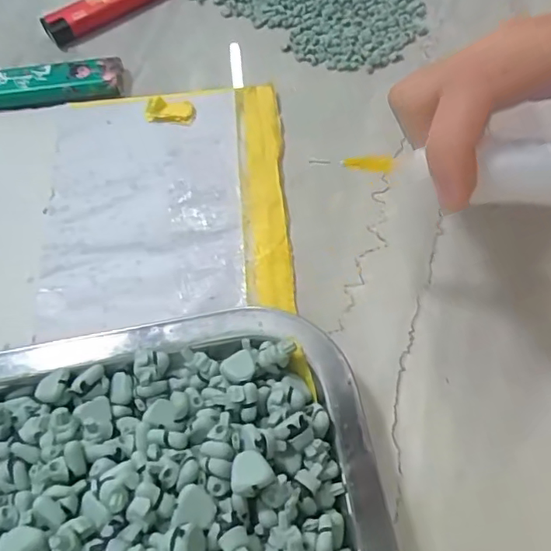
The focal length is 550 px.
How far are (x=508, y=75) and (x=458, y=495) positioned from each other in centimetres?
14.7

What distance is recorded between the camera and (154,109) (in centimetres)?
27.4

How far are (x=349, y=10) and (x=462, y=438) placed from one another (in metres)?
0.241

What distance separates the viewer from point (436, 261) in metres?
0.241

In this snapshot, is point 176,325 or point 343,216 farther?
point 343,216

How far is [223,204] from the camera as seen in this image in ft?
0.837

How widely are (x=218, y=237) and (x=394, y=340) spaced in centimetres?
9.0

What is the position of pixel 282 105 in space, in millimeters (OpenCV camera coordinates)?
(4, -89, 283)

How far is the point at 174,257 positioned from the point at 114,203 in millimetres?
42

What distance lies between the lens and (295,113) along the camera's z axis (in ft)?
0.921

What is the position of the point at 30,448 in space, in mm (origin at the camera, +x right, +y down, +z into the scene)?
(-80, 56, 186)

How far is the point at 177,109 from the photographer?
0.906 feet

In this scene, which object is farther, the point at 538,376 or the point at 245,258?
the point at 245,258

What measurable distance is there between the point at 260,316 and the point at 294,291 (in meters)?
0.029

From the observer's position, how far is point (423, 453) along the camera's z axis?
0.206 meters

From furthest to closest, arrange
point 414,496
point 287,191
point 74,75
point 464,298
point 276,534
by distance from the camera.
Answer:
point 74,75, point 287,191, point 464,298, point 414,496, point 276,534

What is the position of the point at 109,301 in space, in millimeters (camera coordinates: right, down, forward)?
(-70, 11, 236)

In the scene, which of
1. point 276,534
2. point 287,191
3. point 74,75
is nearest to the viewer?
point 276,534

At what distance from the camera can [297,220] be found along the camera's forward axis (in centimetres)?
25.1

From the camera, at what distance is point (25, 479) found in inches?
7.37

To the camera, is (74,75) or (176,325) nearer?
(176,325)

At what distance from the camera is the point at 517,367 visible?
8.49 inches

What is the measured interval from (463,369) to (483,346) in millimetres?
13
